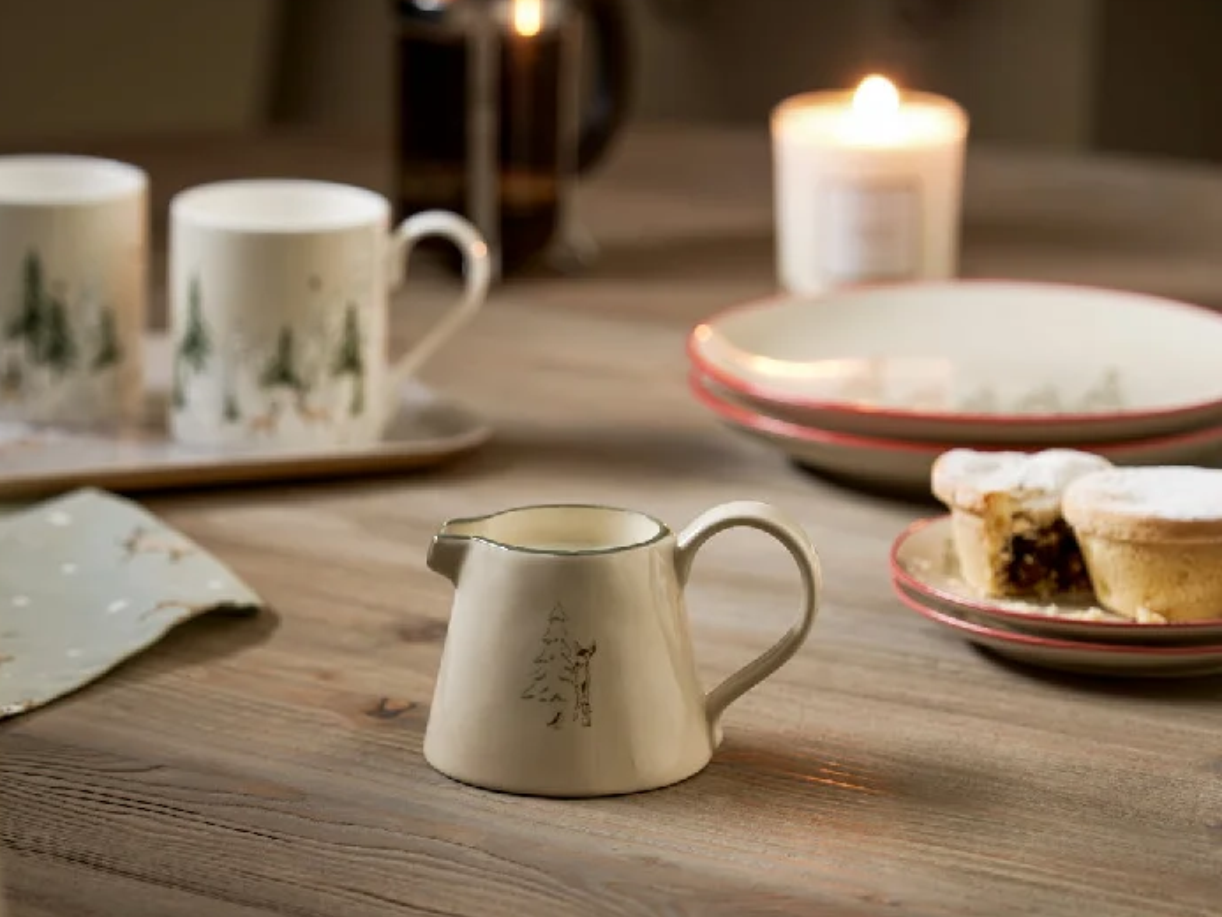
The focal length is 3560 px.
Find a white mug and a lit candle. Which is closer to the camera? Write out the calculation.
White mug: at (297, 311), depth ≈ 136.7 cm
Lit candle: at (866, 186), depth ≈ 159.6 cm
Depths: 136.7 < 159.6
Closer: white mug
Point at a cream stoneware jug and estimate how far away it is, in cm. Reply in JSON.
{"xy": [586, 649], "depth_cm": 109.7}
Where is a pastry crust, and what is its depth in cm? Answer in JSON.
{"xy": [1014, 519], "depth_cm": 120.2}
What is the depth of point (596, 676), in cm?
109.9
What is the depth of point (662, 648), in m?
1.108
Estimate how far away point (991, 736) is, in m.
1.156
